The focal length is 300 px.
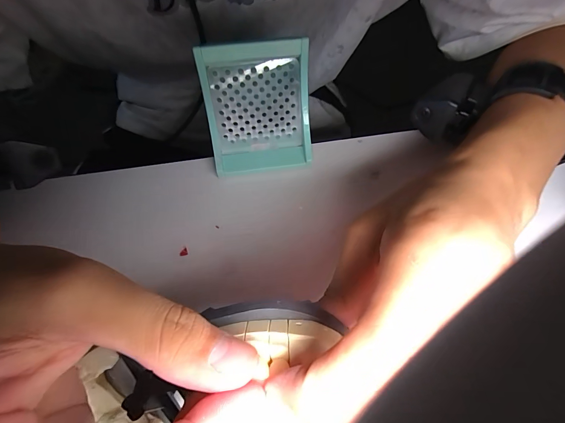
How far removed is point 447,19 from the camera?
28.9 cm

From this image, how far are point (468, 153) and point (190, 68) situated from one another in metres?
0.309

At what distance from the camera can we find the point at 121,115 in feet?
1.590

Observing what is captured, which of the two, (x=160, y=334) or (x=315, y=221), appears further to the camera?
(x=315, y=221)

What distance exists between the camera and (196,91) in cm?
40.5

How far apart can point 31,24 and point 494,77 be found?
1.299 ft

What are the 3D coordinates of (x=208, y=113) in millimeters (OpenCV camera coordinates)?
(-54, -72, 221)

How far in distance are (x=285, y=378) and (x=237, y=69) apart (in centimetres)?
19.4

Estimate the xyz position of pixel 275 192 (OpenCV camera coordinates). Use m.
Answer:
(-0.005, -0.015, 0.243)

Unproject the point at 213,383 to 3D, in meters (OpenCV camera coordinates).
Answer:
(-0.021, 0.053, 0.092)

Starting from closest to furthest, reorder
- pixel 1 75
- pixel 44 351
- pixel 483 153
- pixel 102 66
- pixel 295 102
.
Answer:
1. pixel 44 351
2. pixel 483 153
3. pixel 295 102
4. pixel 1 75
5. pixel 102 66

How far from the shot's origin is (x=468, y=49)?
30.5cm

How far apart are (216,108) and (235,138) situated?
0.026 meters

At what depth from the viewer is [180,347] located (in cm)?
9.2

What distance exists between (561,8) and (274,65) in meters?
0.216

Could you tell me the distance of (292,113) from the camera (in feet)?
0.762

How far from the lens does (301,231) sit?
236 millimetres

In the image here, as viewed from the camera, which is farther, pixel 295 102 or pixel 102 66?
pixel 102 66

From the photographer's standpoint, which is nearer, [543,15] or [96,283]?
[96,283]

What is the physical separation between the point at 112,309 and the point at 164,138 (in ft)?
1.293

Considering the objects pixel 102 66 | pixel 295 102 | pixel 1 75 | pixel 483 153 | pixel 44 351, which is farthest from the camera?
pixel 102 66

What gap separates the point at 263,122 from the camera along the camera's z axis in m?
0.233

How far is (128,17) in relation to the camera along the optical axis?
0.885ft
